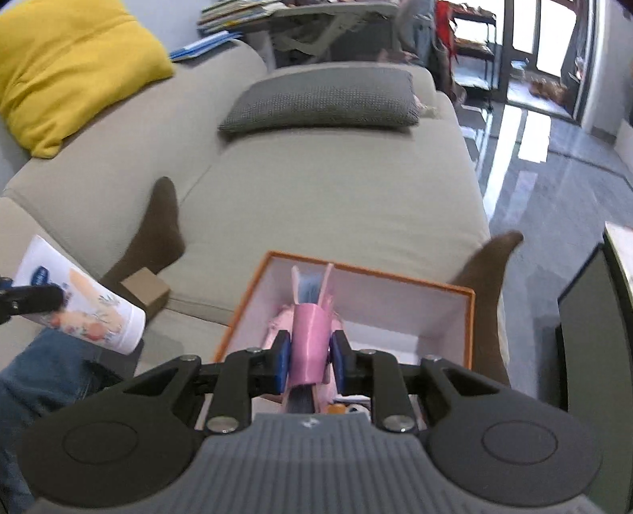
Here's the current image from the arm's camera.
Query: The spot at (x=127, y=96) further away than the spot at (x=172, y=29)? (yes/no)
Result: no
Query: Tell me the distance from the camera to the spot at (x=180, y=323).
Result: It's roughly 372 mm from the lens.
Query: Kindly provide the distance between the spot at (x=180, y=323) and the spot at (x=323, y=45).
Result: Somewhere around 1200 mm.
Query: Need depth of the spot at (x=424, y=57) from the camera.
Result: Close to 1097 mm.
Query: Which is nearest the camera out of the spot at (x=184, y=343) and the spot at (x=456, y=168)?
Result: the spot at (x=184, y=343)
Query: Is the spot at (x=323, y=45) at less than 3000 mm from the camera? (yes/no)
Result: yes
